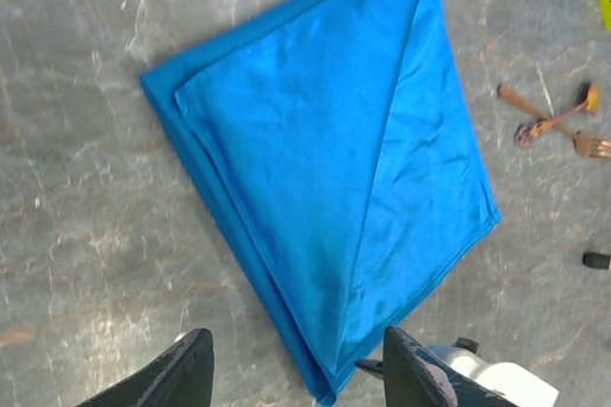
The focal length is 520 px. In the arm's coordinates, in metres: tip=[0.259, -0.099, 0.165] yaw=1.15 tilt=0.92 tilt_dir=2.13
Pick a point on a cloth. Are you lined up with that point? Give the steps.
Cloth: pixel (310, 107)
Going straight down, the gripper lands at: (122, 268)
Error right in the image: about 0.120 m
Error up in the image: about 0.092 m
Image right, in the arm's axes = (cos(yaw), sin(yaw)) = (cos(1.15), sin(1.15)) = (0.408, 0.913)
Image up, in the arm's axes = (-sin(yaw), cos(yaw)) = (-0.913, 0.408)
Move = error right * image right + error up * image up = 0.120 * (0.408, 0.913) + 0.092 * (-0.913, 0.408) = (-0.035, 0.147) m
Goal = tip + move = (0.259, -0.099) + (-0.035, 0.147) = (0.224, 0.048) m
Length of the move = sqrt((-0.035)^2 + 0.147^2) = 0.151 m
Lined up (within 0.02 m)? 0.151 >= 0.02, so no
